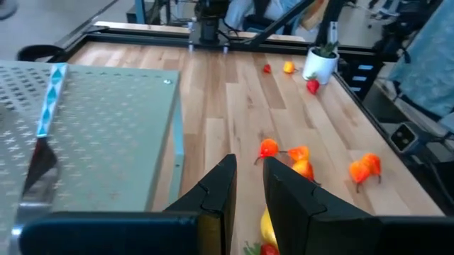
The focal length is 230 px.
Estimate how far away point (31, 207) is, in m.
0.141
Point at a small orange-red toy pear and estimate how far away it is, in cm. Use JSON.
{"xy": [360, 172], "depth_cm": 36.6}
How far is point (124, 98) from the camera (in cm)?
23.6
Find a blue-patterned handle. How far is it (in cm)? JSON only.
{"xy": [59, 68], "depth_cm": 25.0}
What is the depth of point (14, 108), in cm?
20.7
